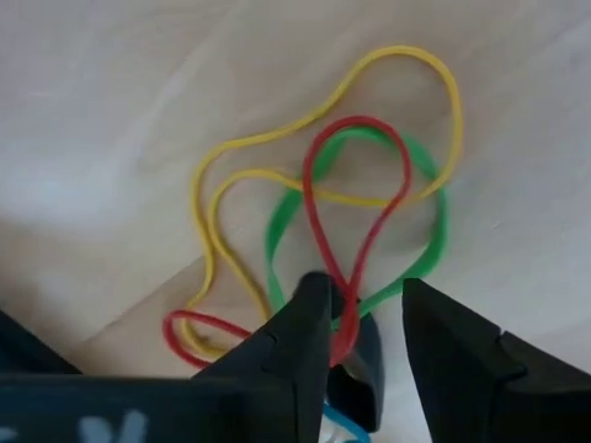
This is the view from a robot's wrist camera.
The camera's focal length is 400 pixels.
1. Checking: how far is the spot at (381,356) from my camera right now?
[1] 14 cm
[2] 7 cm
[1] 14 cm
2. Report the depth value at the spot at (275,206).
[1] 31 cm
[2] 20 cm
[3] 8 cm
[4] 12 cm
[4] 12 cm
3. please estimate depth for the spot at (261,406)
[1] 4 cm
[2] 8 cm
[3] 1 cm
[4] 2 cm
[1] 4 cm
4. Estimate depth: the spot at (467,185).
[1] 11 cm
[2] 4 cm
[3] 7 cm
[1] 11 cm
